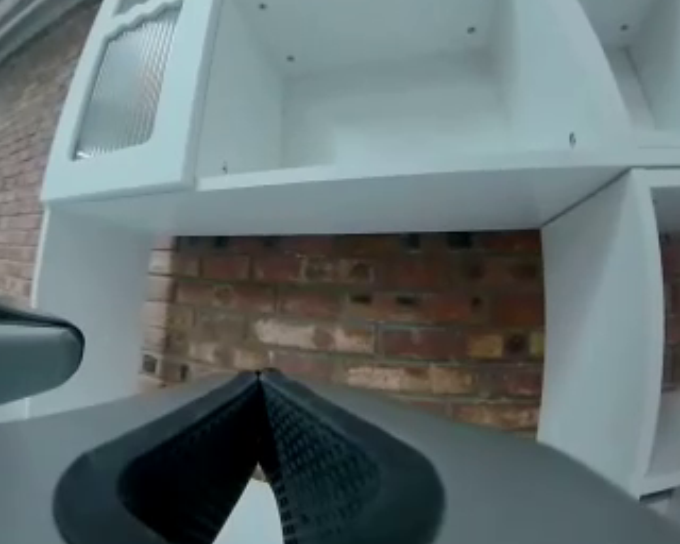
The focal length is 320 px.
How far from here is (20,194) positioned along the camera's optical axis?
2.790 ft

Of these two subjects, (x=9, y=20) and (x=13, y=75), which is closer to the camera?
(x=9, y=20)

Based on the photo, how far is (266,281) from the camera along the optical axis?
63.8 cm

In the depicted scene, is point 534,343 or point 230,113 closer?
point 230,113

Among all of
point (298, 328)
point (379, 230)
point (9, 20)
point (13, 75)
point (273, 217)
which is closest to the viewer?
point (273, 217)

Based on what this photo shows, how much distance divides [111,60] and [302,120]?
369mm

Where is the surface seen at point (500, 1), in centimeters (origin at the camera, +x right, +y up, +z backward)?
(24.5, 35.2, -34.7)

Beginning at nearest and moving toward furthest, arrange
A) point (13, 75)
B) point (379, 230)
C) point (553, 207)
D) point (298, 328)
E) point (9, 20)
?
point (553, 207) → point (379, 230) → point (298, 328) → point (9, 20) → point (13, 75)

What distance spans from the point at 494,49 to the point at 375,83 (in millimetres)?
213

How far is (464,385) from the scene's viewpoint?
1.861 ft

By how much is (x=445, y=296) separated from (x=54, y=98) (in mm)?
1533

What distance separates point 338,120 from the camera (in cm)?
54.8

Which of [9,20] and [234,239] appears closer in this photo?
[234,239]

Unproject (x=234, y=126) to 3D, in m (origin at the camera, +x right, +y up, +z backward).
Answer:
(-0.146, 0.208, -0.415)

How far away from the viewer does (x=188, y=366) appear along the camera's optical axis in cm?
66.6

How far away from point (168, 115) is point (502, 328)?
60.7 cm

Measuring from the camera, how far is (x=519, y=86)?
35.2 cm

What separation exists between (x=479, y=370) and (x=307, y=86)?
0.60 m

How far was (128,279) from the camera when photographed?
21.88 inches

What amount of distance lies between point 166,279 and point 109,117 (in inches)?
16.17

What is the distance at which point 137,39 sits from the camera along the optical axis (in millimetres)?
368

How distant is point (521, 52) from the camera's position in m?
0.32

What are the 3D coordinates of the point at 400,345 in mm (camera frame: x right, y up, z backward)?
(107, -128, -588)
